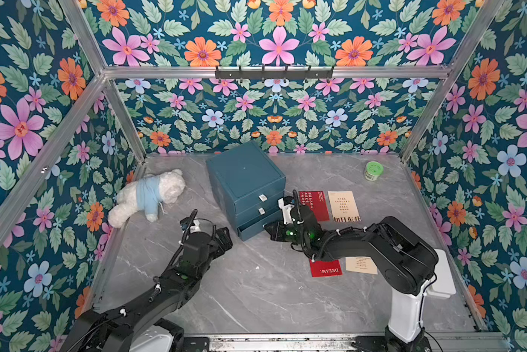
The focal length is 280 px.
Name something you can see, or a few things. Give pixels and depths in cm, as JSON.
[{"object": "cream postcard red text", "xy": [343, 205], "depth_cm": 106.0}, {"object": "white teddy bear blue shirt", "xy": [147, 194], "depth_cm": 99.3}, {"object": "green lidded small cup", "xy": [373, 169], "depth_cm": 111.4}]
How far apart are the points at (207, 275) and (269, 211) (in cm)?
29.1
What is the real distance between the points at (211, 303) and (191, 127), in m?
0.68
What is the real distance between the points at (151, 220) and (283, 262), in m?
0.49
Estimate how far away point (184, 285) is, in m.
0.62
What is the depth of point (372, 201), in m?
1.07
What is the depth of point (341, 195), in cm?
108.6
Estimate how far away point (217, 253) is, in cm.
79.7
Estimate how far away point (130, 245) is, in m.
0.96
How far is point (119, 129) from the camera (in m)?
1.10
